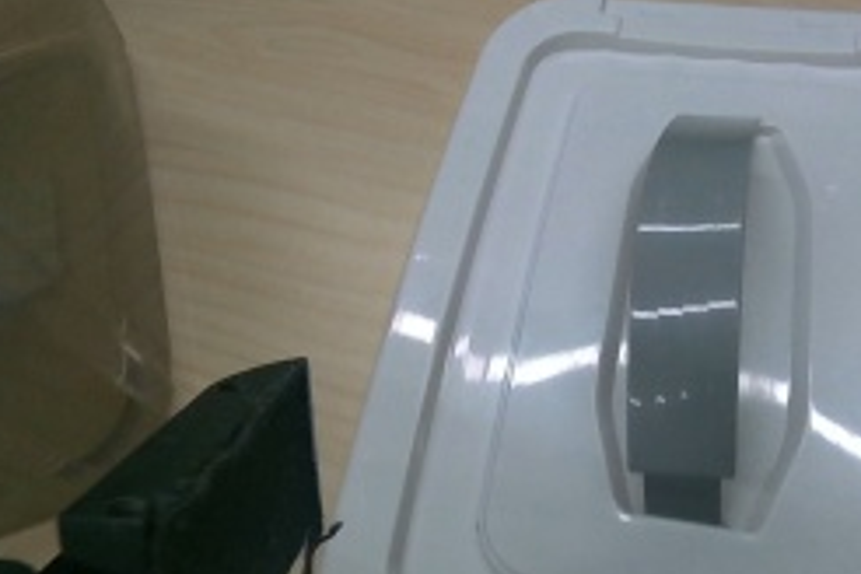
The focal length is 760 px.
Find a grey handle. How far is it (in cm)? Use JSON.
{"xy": [705, 337], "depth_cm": 16.8}
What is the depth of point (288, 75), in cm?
27.6
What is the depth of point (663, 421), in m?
0.170
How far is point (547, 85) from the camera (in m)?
0.263
